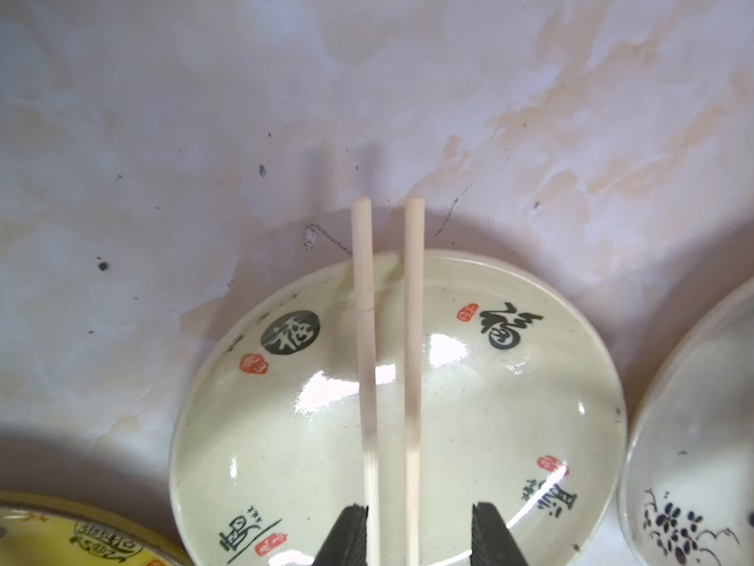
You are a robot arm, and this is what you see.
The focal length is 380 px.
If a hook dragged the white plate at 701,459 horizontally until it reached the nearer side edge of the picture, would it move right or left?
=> Right.
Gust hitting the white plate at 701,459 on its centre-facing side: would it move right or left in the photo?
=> Right.
